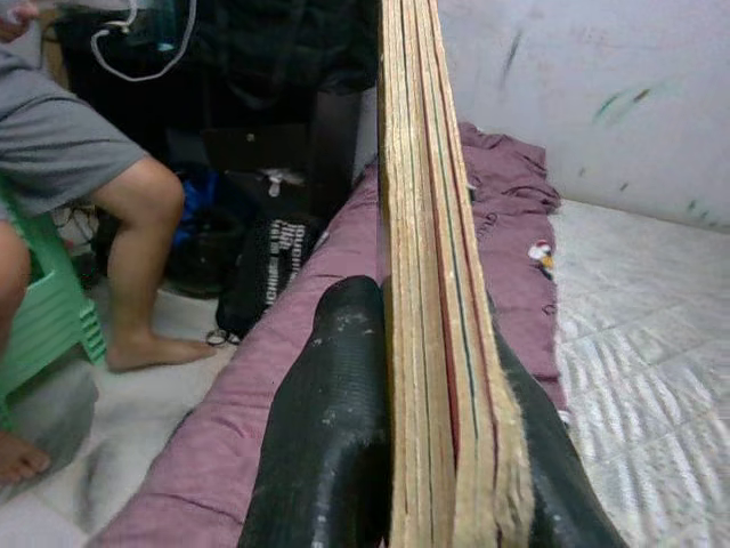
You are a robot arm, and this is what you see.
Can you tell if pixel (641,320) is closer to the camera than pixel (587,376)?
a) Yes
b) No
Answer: b)
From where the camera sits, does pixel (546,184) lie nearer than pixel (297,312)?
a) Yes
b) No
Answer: b)
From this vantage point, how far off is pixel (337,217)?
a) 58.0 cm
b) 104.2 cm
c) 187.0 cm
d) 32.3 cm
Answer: b)
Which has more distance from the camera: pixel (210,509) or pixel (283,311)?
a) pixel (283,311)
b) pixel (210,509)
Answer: a)
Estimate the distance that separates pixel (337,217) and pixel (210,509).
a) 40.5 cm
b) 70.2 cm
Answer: b)
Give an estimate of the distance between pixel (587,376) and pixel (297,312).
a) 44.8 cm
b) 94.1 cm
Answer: a)
